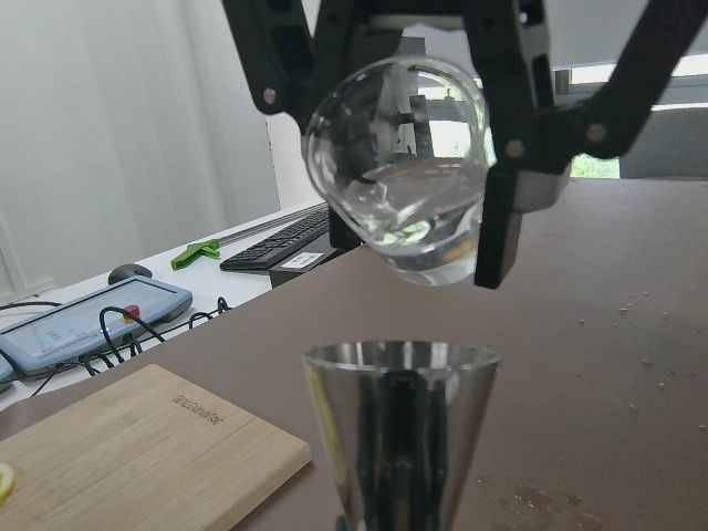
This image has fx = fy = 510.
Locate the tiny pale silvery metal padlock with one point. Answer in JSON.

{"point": null}

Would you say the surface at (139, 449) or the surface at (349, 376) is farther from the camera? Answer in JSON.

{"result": "surface at (139, 449)"}

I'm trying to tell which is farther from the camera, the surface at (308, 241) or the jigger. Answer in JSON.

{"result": "surface at (308, 241)"}

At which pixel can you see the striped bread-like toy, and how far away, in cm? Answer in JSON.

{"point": null, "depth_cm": null}

